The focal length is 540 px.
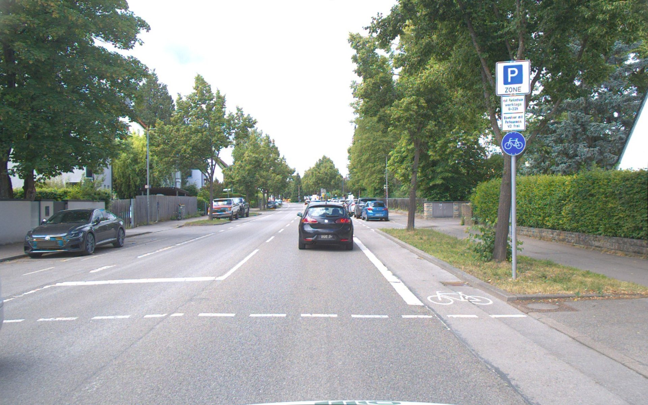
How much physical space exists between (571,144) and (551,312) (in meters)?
25.6

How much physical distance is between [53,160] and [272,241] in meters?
8.61

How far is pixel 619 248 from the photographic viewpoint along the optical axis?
46.5ft

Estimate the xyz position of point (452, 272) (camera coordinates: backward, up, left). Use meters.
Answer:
(-11.79, -1.51, -2.66)

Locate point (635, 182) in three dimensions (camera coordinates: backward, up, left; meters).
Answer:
(-13.58, 0.40, -7.61)

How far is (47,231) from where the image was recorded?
16.1m

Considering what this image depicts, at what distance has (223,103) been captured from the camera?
1605 inches

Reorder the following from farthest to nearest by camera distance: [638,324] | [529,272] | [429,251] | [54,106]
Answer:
[54,106], [429,251], [529,272], [638,324]

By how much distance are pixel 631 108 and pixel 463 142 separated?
11.6 metres

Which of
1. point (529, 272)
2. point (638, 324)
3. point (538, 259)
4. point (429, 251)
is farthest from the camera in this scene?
point (429, 251)

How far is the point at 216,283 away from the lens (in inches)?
393

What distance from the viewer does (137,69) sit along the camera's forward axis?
21.9 metres

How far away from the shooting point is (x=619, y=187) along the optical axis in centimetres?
1413

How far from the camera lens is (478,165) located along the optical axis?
4158cm

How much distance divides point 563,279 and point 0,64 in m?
20.4

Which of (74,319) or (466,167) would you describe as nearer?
(74,319)

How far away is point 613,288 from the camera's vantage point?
8754 mm

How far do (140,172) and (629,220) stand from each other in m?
43.1

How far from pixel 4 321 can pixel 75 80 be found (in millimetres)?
20739

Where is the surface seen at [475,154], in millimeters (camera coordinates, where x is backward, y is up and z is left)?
(-40064, 3163, -10730)

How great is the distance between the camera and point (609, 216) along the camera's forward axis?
14614 mm

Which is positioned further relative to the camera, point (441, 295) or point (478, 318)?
point (441, 295)
